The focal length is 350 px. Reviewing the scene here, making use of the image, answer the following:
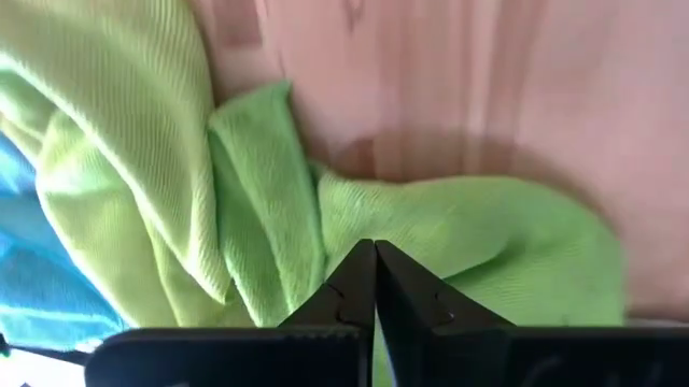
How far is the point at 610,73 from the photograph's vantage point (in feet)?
0.373

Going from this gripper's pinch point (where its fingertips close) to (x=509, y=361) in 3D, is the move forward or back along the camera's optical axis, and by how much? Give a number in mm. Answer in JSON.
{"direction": "back", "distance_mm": 73}

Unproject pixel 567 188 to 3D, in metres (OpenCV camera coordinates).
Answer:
(0.088, -0.003, 0.137)

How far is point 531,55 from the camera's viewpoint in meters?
0.117

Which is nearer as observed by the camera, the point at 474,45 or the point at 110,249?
the point at 474,45

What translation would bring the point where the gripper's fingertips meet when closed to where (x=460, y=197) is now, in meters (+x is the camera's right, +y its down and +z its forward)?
(0.033, -0.019, 0.025)

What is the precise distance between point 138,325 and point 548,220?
0.207m

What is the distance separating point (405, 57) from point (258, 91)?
61 mm

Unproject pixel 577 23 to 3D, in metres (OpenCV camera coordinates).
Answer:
(0.073, -0.055, 0.109)

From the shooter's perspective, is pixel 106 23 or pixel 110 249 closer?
pixel 106 23

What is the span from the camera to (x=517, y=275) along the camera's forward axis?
13.9 centimetres

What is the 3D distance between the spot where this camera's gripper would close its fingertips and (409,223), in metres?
0.034

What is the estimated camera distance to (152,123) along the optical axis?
13.9cm

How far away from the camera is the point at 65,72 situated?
12.6 centimetres

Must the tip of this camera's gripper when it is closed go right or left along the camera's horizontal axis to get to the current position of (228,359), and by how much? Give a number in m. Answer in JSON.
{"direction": "left", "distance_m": 0.022}

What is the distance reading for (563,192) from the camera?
13.9 cm

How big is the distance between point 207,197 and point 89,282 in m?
0.153

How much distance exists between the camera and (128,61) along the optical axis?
5.25 inches

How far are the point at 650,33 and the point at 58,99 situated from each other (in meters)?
0.201

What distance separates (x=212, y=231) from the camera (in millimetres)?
158

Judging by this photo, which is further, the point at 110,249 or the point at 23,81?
the point at 110,249

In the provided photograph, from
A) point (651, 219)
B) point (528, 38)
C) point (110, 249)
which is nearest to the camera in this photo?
point (528, 38)

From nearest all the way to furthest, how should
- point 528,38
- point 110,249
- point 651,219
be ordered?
point 528,38, point 651,219, point 110,249

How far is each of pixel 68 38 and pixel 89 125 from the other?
33 millimetres

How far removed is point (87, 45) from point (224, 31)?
0.165ft

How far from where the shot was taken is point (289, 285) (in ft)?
0.516

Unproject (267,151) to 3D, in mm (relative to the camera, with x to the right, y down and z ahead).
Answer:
(-34, -19, 147)
